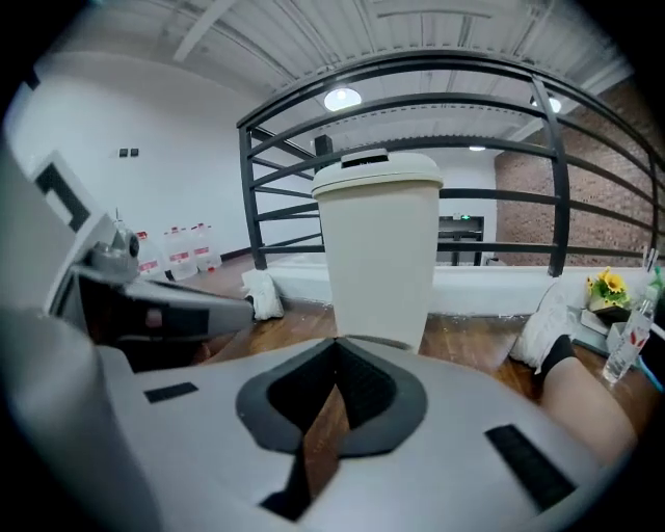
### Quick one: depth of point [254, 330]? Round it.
Looking through the camera, point [254, 330] is about 47 cm away.

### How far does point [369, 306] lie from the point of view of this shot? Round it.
The camera sees point [369, 306] at a depth of 26 cm.

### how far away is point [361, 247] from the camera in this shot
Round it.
From where the picture was taken, point [361, 247] is about 23 cm away.

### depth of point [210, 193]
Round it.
The z-distance from the camera to point [210, 193] is 158 cm.

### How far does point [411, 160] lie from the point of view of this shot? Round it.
Measured from the camera, point [411, 160] is 17 cm away.

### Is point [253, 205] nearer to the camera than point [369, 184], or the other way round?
Comparing point [369, 184] and point [253, 205], the smaller distance from the camera belongs to point [369, 184].

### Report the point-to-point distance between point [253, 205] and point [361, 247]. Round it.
Measured point to point, point [253, 205] and point [361, 247] are 77 cm apart.

